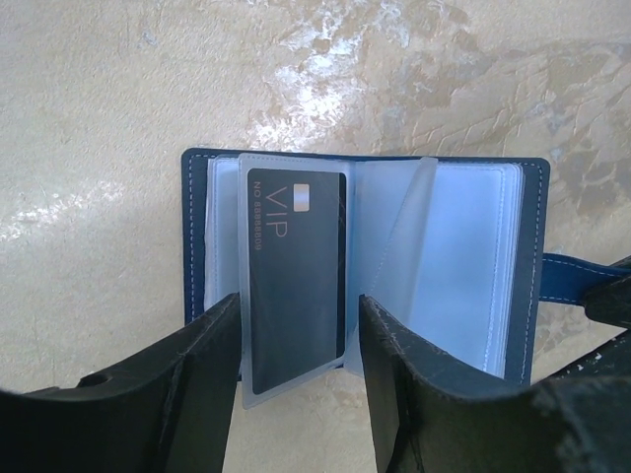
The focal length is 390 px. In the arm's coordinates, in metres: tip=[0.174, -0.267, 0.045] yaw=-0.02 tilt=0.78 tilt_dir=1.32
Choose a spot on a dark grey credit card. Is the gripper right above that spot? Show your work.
Dark grey credit card: pixel (297, 207)
Where the gripper would land: (297, 298)
Offset right in the image ≈ 0.001 m
Offset up in the image ≈ 0.037 m
Image right, in the arm's axes = (cos(yaw), sin(yaw)) = (cos(-0.02), sin(-0.02)) = (1.000, -0.020)
Image up, in the arm's axes = (-sin(yaw), cos(yaw)) = (0.020, 1.000)
Move = offset right × image right + offset up × image up = 0.001 × (1.000, -0.020) + 0.037 × (0.020, 1.000) = (0.002, 0.037) m
New position = tip + move = (0.174, -0.267) + (0.002, 0.037) = (0.176, -0.230) m
Distance to move = √(0.002² + 0.037²) = 0.037 m
Lined up (within 0.02 m)? 0.037 ≥ 0.02, so no
